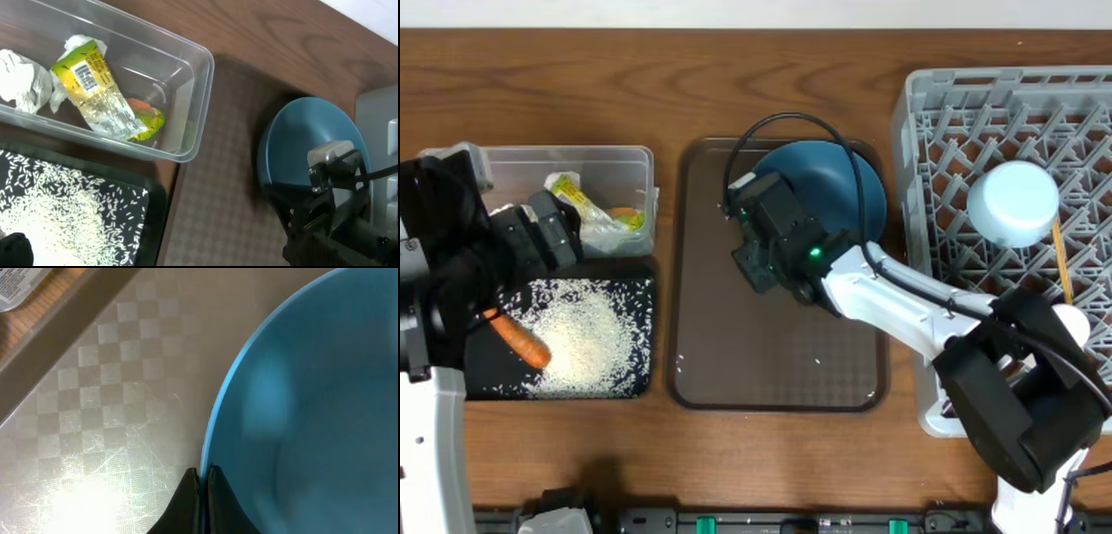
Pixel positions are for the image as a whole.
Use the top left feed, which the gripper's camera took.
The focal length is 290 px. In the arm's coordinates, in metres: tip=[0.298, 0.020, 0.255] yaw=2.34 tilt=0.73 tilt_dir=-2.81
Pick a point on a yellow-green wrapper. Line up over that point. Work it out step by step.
Yellow-green wrapper: at (95, 88)
Where the gripper would land: (83, 214)
Gap right in the image ≈ 0.001 m
Gap up in the image ≈ 0.137 m
Image right, in the arm's axes = (cos(yaw), sin(yaw)) = (cos(2.34), sin(2.34)) = (-0.696, 0.718)
Image up, in the arm's axes = (-sin(yaw), cos(yaw)) = (-0.718, -0.696)
Move = gap right × image right + gap up × image up = 0.001 × (-0.696, 0.718) + 0.137 × (-0.718, -0.696) = (-0.099, -0.095) m
Goal = tip + move = (0.298, 0.020) + (-0.099, -0.095) = (0.199, -0.075) m
Distance to move = √((-0.099)² + (-0.095)²) = 0.137 m
Lined up before the move (within 0.02 m)? 0.137 ≥ 0.02, so no
